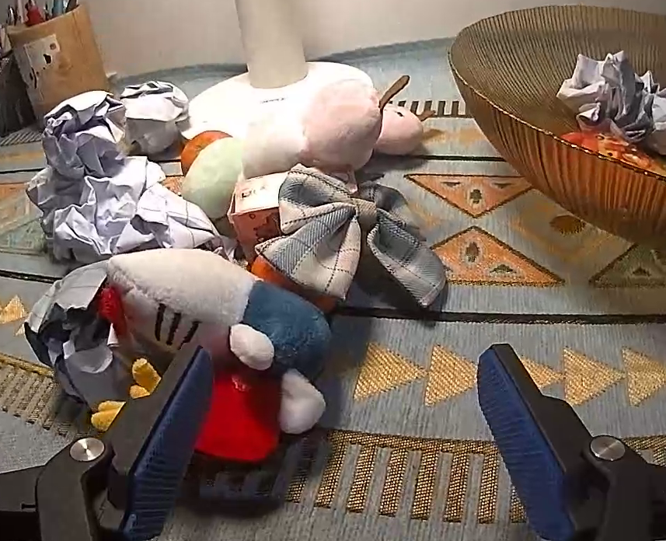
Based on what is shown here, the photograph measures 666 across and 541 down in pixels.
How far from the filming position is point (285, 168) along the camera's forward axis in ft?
0.71

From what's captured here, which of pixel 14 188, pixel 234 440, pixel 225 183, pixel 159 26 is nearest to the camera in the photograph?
pixel 234 440

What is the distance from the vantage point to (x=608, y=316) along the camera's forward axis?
0.18 metres

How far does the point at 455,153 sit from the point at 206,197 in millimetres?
160

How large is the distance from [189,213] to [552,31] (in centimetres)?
29.1

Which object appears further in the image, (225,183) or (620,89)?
(620,89)

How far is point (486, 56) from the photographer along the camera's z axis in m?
0.28

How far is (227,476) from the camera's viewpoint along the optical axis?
159 millimetres

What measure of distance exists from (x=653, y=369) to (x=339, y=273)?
0.437ft

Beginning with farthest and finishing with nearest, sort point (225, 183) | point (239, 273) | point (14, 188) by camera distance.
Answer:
point (14, 188) → point (225, 183) → point (239, 273)

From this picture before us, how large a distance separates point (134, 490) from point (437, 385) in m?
0.13

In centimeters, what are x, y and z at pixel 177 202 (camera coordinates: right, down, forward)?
(-6.8, -2.9, 20.0)

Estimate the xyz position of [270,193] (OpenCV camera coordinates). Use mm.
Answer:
(-28, -34, 209)

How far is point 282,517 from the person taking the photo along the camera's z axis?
14.5 cm

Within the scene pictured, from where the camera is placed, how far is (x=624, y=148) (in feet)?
0.78

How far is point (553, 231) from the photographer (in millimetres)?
228

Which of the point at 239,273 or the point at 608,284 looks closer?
the point at 239,273

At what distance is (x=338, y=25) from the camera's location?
40.3 cm

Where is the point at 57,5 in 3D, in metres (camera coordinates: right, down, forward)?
(-0.282, -0.259, 0.370)

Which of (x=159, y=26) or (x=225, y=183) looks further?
(x=159, y=26)

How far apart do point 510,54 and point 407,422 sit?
0.26 meters

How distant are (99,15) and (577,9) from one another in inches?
19.14

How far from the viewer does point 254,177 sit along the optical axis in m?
0.22
